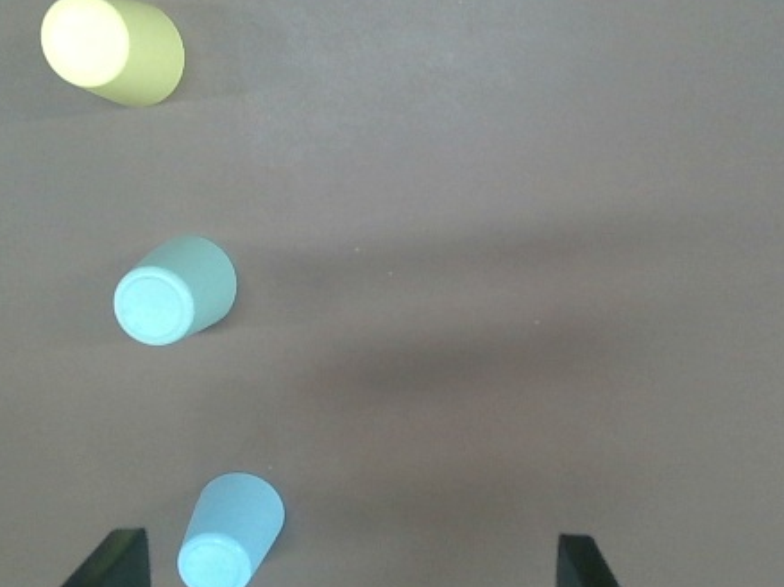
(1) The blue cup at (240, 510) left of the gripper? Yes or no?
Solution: Yes
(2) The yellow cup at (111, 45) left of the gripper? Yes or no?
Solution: Yes
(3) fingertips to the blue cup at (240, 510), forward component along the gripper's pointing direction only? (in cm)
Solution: 37.7 cm along the approach axis.
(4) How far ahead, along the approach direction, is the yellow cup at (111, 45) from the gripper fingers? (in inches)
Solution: It's 11.7 in.
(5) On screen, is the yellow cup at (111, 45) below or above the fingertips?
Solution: In the photo, the yellow cup at (111, 45) is above the fingertips.
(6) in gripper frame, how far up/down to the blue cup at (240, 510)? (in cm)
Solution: Move 15.6 cm down.
